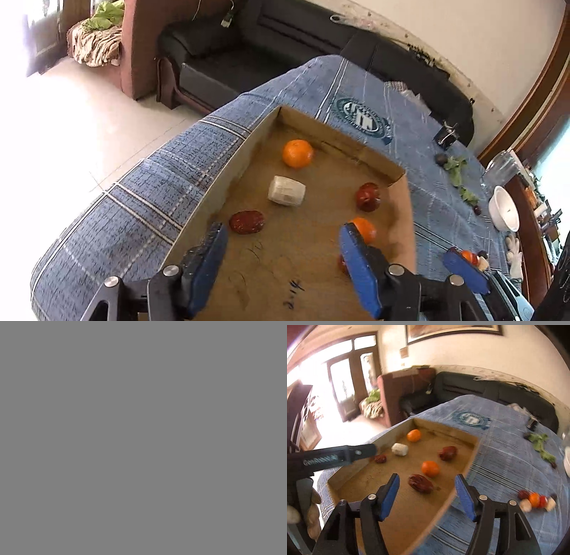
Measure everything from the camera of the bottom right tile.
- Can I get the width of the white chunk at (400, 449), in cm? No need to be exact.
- about 3 centimeters
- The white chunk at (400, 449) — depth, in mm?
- about 233 millimeters
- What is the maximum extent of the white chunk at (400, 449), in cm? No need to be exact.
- about 4 centimeters
